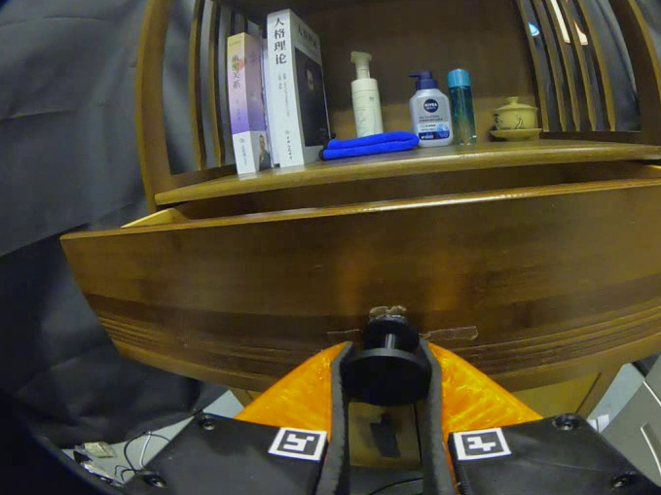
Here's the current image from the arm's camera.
[INFO] the slim teal bottle at (460, 105) distance to camera: 417 mm
[INFO] the round black knob at (386, 370) range from camera: 113 mm
[INFO] camera-to-folded blue cloth at (371, 144) distance: 419 mm
[INFO] deeper object, the small lidded cup at (517, 117) vs the wooden drawer at (424, 267): The small lidded cup
[INFO] the countertop at (502, 153) depth from viewpoint: 216 mm
[INFO] the white pump bottle at (366, 97) observed depth: 443 mm
[INFO] distance from camera to the point at (300, 85): 389 mm
[INFO] d_depth(the point at (246, 62), the point at (210, 335)): 181 mm
